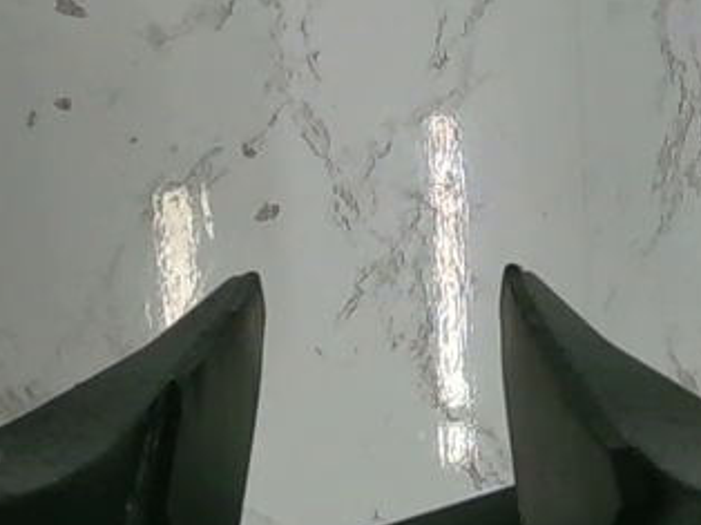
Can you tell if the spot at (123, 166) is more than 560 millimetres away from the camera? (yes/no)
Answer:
No
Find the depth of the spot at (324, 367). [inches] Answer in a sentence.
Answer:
From the viewpoint of this photo, the spot at (324, 367) is 14.4 inches away.
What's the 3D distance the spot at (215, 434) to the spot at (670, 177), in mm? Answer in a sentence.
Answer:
The straight-line distance between the spot at (215, 434) and the spot at (670, 177) is 396 millimetres.
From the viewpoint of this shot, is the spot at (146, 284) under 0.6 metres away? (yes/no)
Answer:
Yes
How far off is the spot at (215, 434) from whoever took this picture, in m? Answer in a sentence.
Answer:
The camera is separated from the spot at (215, 434) by 0.110 metres.
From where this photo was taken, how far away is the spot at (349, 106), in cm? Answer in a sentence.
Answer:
The range from the camera to the spot at (349, 106) is 35.7 centimetres.
